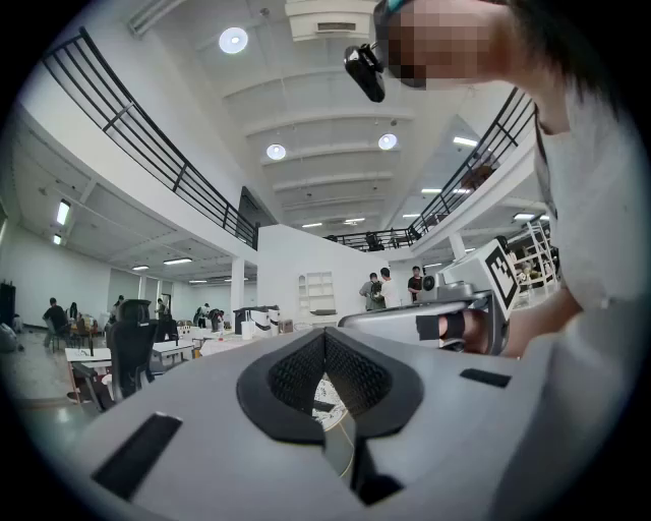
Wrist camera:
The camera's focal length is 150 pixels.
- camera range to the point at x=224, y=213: 3.150 meters
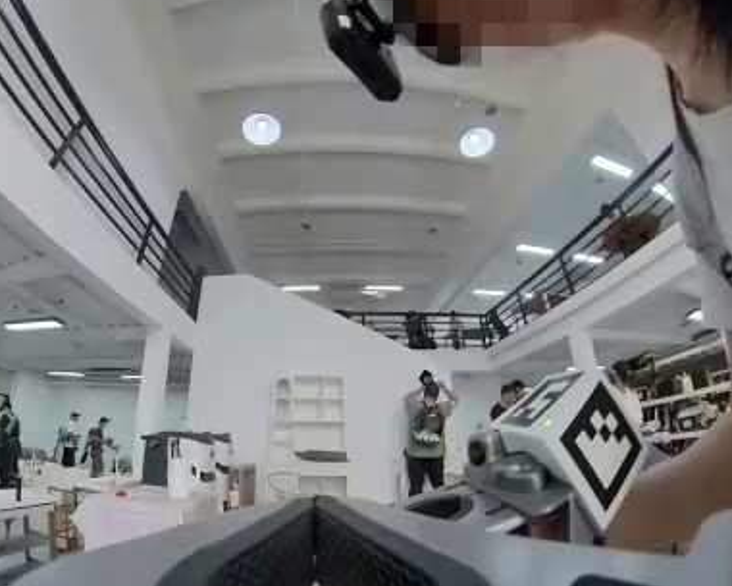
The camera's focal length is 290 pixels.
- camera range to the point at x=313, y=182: 5.236 meters
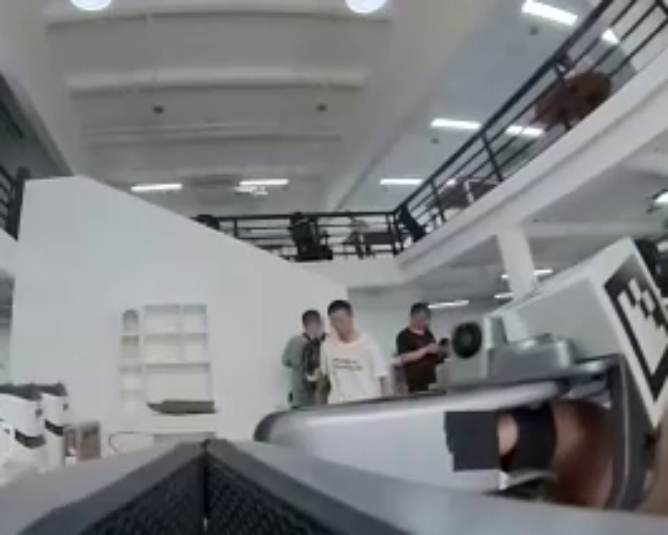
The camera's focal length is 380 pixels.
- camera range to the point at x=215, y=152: 6.443 meters
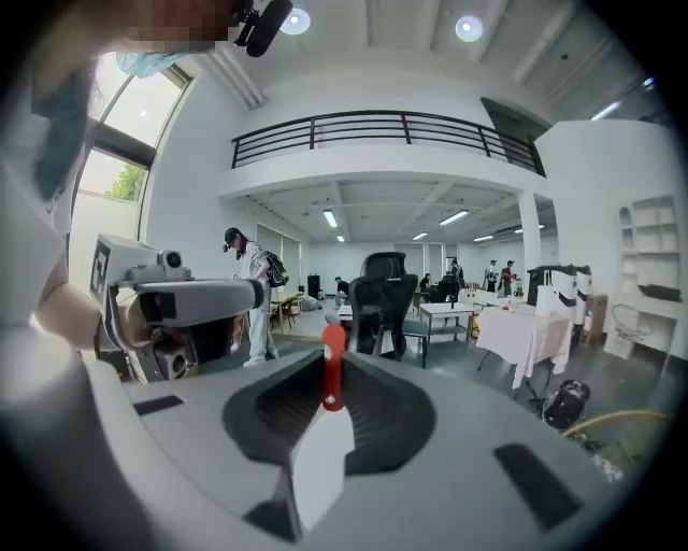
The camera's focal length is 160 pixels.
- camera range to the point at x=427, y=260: 4.509 meters
